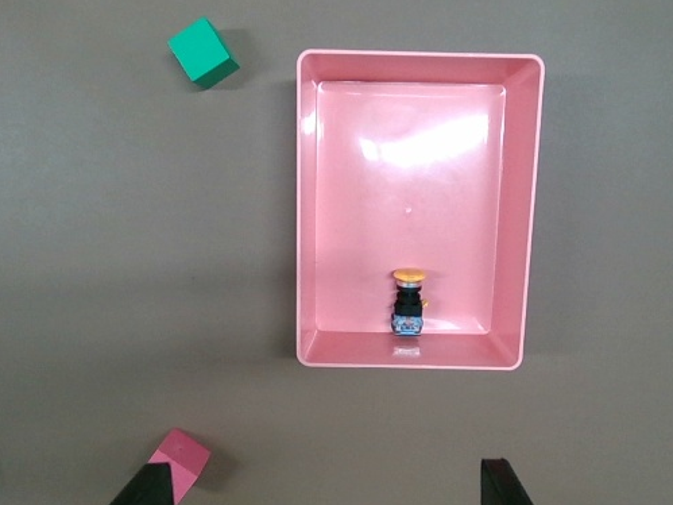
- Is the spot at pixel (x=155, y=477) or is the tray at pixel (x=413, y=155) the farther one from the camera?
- the tray at pixel (x=413, y=155)
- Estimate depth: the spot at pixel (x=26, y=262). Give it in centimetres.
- 66.1 centimetres
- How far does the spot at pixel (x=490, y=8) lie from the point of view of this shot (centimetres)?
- 58.8 centimetres
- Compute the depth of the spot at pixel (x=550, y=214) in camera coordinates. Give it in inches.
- 24.2 inches
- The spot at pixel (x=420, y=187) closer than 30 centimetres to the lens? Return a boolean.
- false
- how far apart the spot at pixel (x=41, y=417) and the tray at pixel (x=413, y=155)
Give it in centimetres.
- 58.7 centimetres
